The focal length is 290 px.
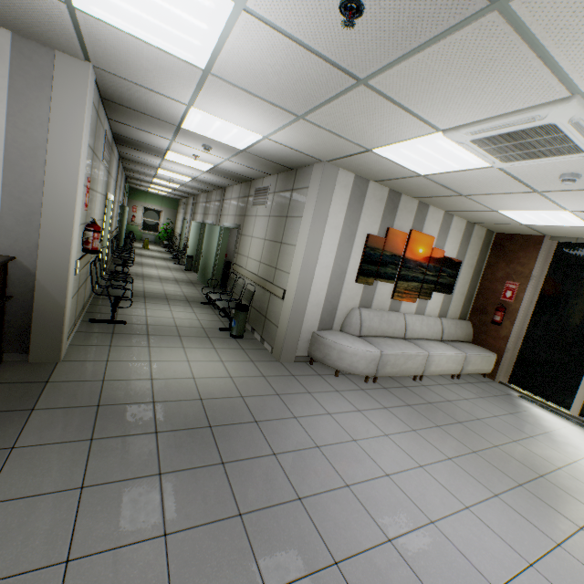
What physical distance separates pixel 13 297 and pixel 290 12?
3.77 meters

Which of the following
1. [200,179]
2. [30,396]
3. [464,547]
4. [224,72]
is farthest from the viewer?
[200,179]

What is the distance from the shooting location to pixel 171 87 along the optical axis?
310cm

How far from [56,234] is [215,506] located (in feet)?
10.4

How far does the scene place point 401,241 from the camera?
5.50m

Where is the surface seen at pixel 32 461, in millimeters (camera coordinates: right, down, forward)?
(-1910, 1245, 2148)

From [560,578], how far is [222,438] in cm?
284

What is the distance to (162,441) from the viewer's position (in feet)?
8.61

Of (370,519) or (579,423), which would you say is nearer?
(370,519)

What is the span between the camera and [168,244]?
61.1 ft

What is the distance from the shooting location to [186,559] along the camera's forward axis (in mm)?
1742

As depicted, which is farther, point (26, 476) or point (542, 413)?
point (542, 413)

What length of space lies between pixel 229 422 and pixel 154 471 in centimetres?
90

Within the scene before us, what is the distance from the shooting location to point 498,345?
659 centimetres

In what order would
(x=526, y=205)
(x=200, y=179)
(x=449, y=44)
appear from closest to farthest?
(x=449, y=44)
(x=526, y=205)
(x=200, y=179)

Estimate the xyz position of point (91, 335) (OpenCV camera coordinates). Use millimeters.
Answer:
(-3004, 650, 4379)

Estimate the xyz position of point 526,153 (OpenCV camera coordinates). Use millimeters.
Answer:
(2170, -1277, 2697)

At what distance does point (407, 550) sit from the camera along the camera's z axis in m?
2.11

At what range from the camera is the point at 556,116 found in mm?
2070

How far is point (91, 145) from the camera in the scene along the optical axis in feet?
12.3

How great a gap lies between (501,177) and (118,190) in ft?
33.2

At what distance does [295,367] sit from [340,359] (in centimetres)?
77

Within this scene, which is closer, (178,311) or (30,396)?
(30,396)
